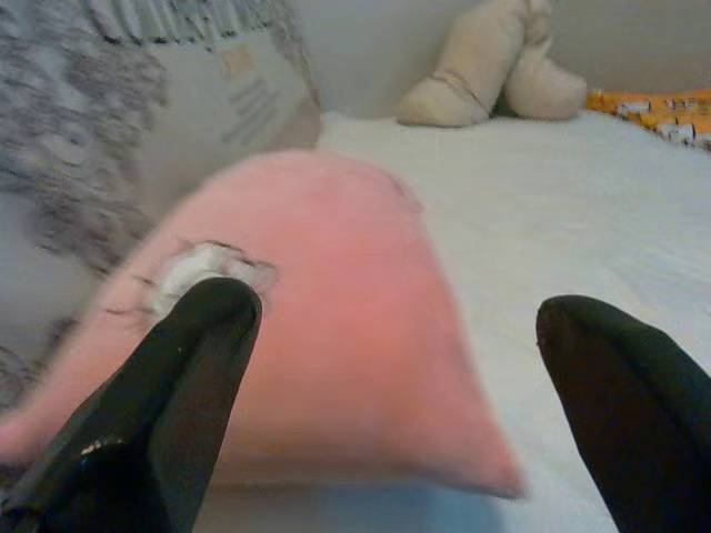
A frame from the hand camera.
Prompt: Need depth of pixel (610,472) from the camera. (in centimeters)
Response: I'd say 7.7 cm.

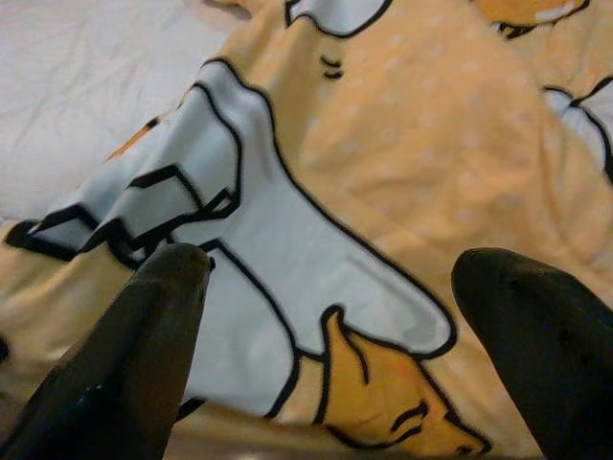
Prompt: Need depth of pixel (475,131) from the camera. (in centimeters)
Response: I'd say 25.0 cm.

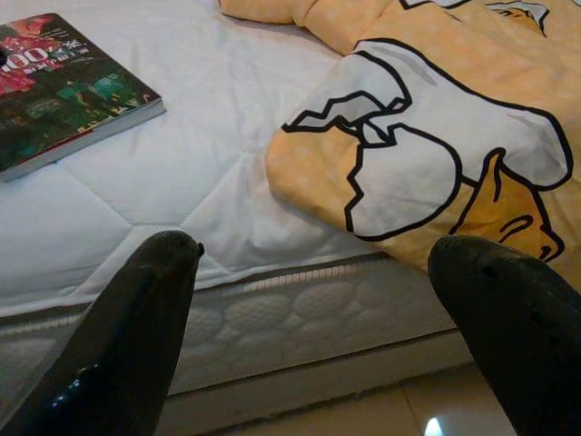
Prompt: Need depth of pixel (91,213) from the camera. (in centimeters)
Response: I'd say 28.8 cm.

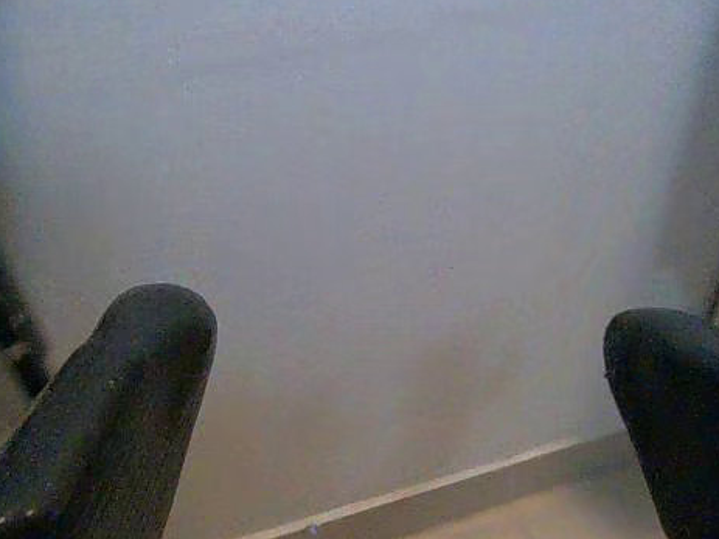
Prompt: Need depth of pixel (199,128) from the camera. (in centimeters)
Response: I'd say 45.9 cm.

